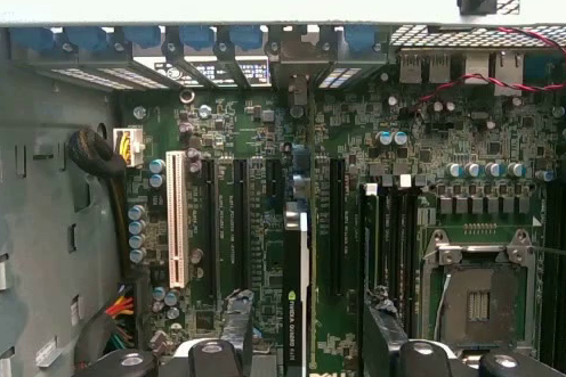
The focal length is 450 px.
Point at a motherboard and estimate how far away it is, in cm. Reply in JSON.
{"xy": [330, 202], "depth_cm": 29.0}
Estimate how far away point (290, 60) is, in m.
0.18
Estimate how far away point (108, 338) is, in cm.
24.1
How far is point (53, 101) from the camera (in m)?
0.21
